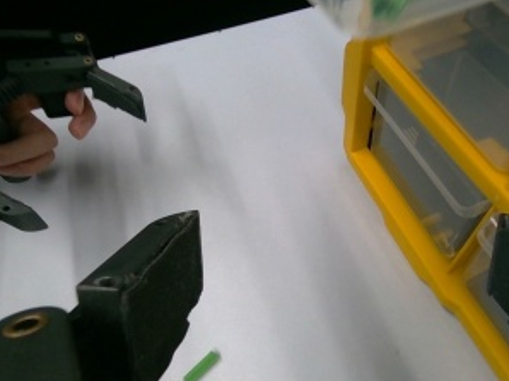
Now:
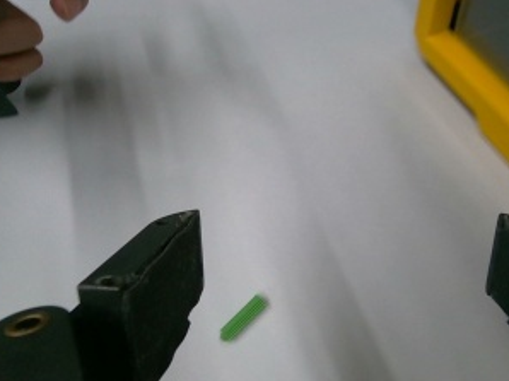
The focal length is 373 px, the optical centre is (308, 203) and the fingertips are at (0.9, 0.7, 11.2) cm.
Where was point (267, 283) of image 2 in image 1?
[221, 341]
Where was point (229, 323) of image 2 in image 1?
[190, 372]
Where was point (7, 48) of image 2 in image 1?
[31, 154]
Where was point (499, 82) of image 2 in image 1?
[398, 193]
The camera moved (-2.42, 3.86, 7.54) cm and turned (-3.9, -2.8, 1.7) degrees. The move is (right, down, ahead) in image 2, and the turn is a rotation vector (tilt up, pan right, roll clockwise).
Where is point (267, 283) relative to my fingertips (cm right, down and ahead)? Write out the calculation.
Same point in image 1: (221, 341)
Lens distortion: small
With the camera's turn undone = (221, 341) rotated by (3.9, 2.8, -1.7) degrees = (245, 314)
Shift in y = 314 - 283 = 31 px
Pixels from centre = 314 - 203 = 111 px
Depth = (focal length * move down - pixels from centre * move ahead) / shift = (373 * 3.86 - 111 * 7.54) / 31 = (1439.78 - 836.94) / 31 = 602.84 / 31 = 19.4 cm
Right of the camera = (x - centre x) * depth / focal length = (267 - 308) * 19.4 / 373 = -2.1 cm
Down from the camera = (y - centre y) * depth / focal length = (283 - 203) * 19.4 / 373 = 4.2 cm
Offset = (right, down, depth) - fingertips = (-2.1, 4.2, 19.4) - (0.9, 0.7, 11.2) = (-3.0, 3.5, 8.2) cm
Would the fingertips close on that exact spot? no
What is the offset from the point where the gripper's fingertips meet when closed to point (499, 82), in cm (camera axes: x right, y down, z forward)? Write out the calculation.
Same point in image 1: (398, 193)
Lens distortion: small
With the camera's turn undone = (398, 193) rotated by (3.9, 2.8, -1.7) degrees = (417, 164)
Shift in x = 417 - 499 = -82 px
Pixels from centre = 417 - 308 = 109 px
Depth = (focal length * move right - pixels from centre * move ahead) / shift = (373 * (-2.42) - 109 * 7.54) / (-82) = (-902.66 - 821.86) / (-82) = -1724.52 / (-82) = 21.0 cm
Right of the camera = (x - centre x) * depth / focal length = (499 - 308) * 21.0 / 373 = 10.8 cm
Down from the camera = (y - centre y) * depth / focal length = (82 - 203) * 21.0 / 373 = -6.8 cm
Offset = (right, down, depth) - fingertips = (10.8, -6.8, 21.0) - (0.9, 0.7, 11.2) = (9.9, -7.5, 9.8) cm
Would the fingertips close on that exact spot? no
